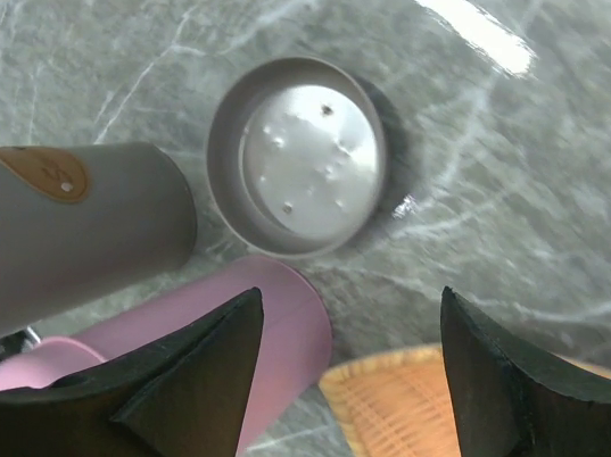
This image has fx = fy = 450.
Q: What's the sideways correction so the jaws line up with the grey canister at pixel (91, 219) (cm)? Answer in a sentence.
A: The off-center distance of the grey canister at pixel (91, 219) from the gripper centerline is 15.4 centimeters left.
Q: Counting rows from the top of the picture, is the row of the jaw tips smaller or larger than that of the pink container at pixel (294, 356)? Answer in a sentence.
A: The row number is smaller for the jaw tips.
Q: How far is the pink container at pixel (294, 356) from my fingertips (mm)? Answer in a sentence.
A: The gap from the gripper tips to the pink container at pixel (294, 356) is around 132 millimeters.
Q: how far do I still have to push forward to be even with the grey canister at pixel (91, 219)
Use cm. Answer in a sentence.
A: Projected onto the approach axis, the distance from the fingertips to the grey canister at pixel (91, 219) comes to 9.4 centimeters.
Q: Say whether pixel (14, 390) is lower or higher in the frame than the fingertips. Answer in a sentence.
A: Pixel (14, 390) is lower in the frame.
